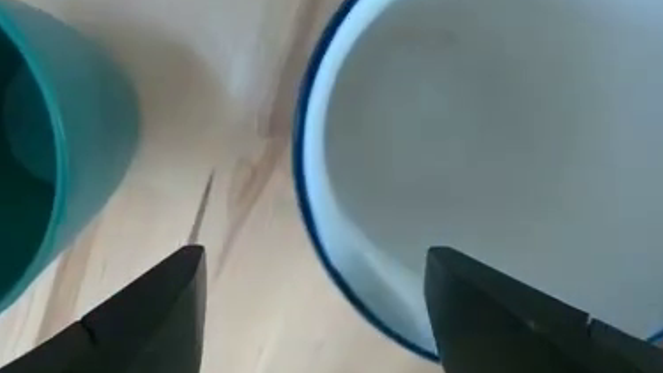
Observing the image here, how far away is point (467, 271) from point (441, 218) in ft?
0.39

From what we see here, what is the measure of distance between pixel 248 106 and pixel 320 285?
7.2cm

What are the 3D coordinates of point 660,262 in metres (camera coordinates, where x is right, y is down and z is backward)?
(0.062, 0.014, -0.116)

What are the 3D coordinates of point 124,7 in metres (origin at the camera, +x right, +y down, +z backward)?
(-0.073, -0.063, -0.196)

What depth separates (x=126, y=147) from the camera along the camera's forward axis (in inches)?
7.00

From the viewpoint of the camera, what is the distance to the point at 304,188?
0.347ft

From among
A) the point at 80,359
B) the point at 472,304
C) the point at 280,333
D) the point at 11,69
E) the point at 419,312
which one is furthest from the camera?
the point at 280,333

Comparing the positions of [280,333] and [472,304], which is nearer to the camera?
[472,304]

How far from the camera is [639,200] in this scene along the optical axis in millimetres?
121

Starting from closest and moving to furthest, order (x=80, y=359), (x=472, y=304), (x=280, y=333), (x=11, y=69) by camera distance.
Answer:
(x=80, y=359) < (x=472, y=304) < (x=11, y=69) < (x=280, y=333)

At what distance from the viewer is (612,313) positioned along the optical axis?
0.12 metres

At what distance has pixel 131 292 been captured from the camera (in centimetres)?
8.0

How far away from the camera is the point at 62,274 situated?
212 millimetres

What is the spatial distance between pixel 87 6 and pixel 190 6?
3.7 cm

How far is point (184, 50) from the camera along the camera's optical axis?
0.655 ft

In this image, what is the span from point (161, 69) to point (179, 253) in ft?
0.39

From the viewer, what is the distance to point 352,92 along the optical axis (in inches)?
8.06

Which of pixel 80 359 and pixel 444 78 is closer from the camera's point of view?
pixel 80 359

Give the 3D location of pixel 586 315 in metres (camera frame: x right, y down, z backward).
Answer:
(0.034, 0.017, -0.081)

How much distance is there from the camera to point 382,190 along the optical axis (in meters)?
0.21

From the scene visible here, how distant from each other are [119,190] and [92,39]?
5.5 cm

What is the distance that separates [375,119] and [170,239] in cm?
8.8

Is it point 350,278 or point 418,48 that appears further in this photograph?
point 418,48
